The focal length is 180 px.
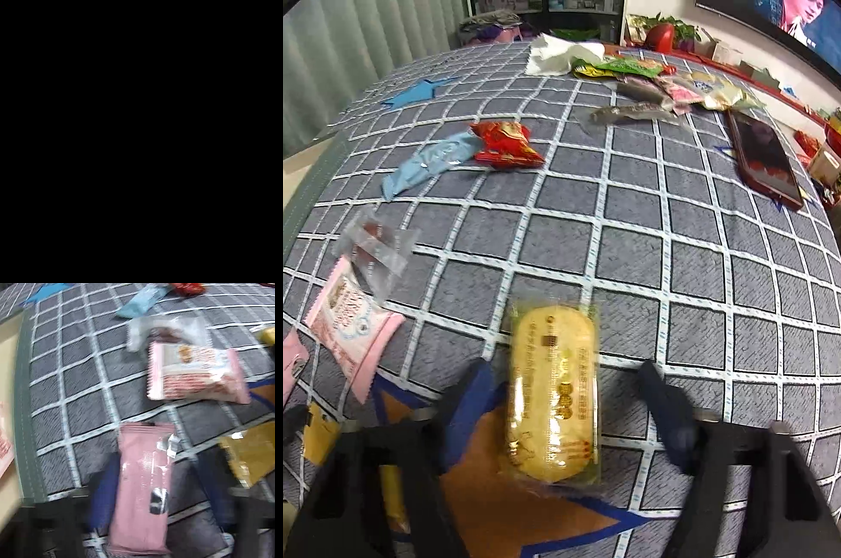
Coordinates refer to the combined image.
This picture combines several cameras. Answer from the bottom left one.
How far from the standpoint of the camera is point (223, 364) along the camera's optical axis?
12.8 centimetres

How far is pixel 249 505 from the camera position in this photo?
0.065 metres

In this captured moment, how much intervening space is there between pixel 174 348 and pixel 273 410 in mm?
97

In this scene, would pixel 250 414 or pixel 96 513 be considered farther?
pixel 250 414

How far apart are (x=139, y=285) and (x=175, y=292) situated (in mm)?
61

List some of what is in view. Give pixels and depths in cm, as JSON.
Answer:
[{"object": "pink packet", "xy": [143, 488], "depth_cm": 10.3}]

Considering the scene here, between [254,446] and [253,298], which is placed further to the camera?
[253,298]

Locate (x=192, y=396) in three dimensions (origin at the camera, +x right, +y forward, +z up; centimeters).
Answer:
(3.9, 12.8, 1.7)

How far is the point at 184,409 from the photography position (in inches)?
5.11

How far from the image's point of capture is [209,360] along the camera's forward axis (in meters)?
0.130

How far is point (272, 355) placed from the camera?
0.143m

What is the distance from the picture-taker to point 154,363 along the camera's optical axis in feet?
0.446

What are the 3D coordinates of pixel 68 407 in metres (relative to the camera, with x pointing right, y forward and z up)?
(-0.056, 0.141, 0.009)

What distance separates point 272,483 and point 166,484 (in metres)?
0.077

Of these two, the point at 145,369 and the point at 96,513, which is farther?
the point at 145,369

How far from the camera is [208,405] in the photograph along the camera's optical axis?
12.9 centimetres

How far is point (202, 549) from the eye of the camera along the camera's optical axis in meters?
0.089
